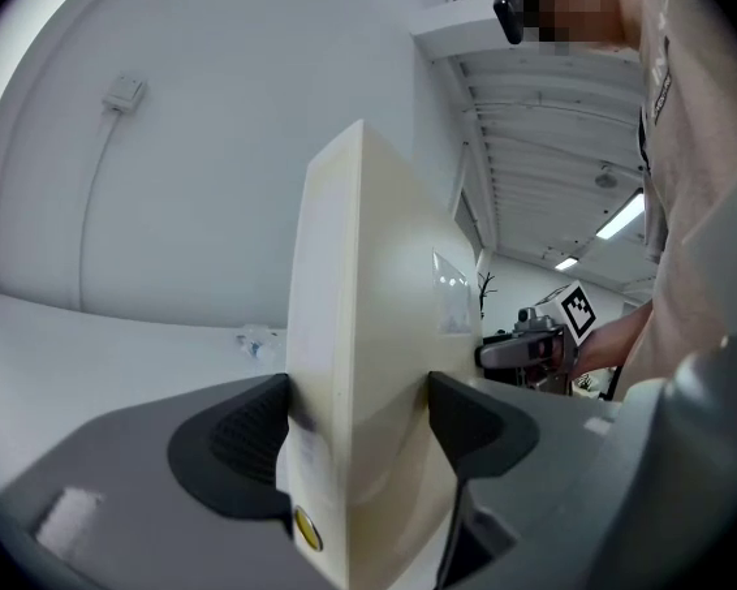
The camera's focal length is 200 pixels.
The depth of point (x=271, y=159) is 45.7cm.
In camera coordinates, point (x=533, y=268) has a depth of 431.5cm.
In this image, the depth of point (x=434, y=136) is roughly 103.5cm.
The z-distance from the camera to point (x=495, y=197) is 254.6cm.
